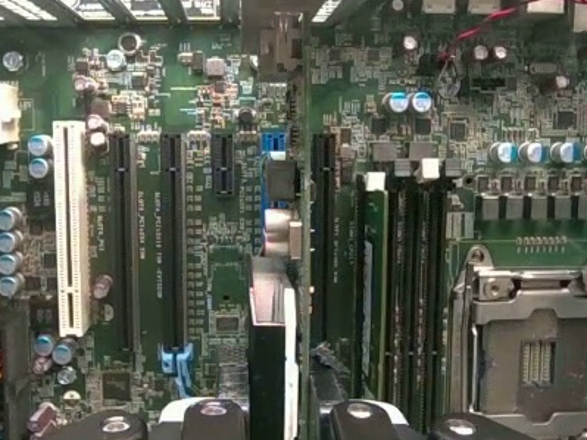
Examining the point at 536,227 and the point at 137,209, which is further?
the point at 536,227

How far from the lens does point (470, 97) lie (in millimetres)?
244

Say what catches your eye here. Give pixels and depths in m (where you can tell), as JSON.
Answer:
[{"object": "gpu", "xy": [271, 356]}, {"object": "bare processor socket", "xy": [533, 362], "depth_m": 0.262}, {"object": "motherboard", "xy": [514, 119], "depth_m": 0.247}]

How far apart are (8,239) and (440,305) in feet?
0.59

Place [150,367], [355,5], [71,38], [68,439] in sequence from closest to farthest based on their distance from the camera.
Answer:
[68,439] → [355,5] → [71,38] → [150,367]

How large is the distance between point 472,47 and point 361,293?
0.11m

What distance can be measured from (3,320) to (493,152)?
20.9 cm

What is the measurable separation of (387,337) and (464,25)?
133 millimetres

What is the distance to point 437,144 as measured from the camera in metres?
0.24

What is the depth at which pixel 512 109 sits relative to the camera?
24.6 cm

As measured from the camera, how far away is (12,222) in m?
0.23

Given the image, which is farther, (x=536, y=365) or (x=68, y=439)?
(x=536, y=365)

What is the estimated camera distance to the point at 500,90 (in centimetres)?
24.5

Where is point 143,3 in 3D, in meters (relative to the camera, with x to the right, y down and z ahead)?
(-0.052, -0.075, 0.193)

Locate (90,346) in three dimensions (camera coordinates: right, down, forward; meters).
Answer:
(-0.086, 0.054, 0.242)

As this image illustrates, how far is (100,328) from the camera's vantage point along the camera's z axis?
24.1 centimetres

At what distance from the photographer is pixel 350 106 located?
239mm

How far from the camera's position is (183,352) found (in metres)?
0.24
